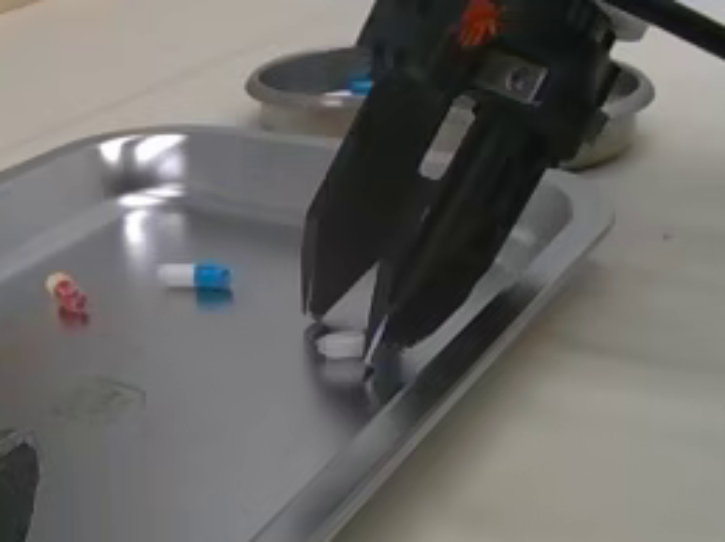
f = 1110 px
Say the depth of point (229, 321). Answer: Estimated at 0.329 meters.
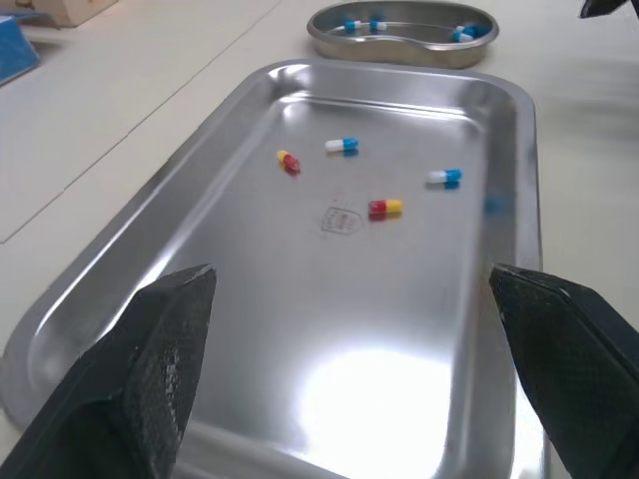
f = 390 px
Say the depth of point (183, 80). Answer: Estimated at 0.366 meters.
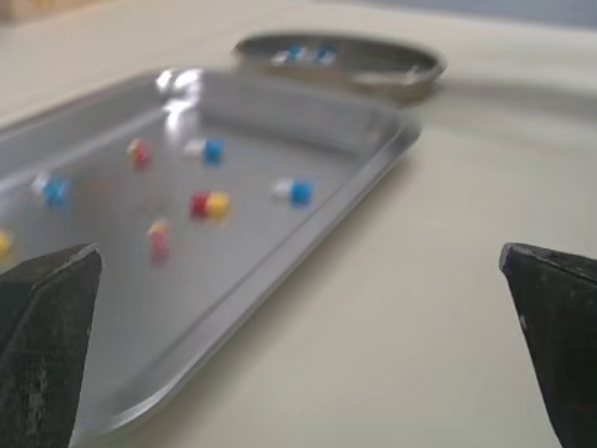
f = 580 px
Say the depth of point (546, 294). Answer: Estimated at 0.093 meters.
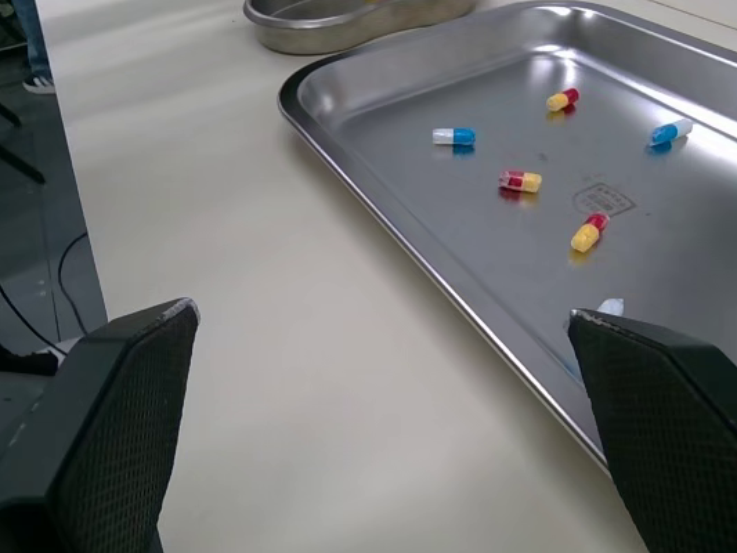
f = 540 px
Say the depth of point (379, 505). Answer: Estimated at 0.148 meters.
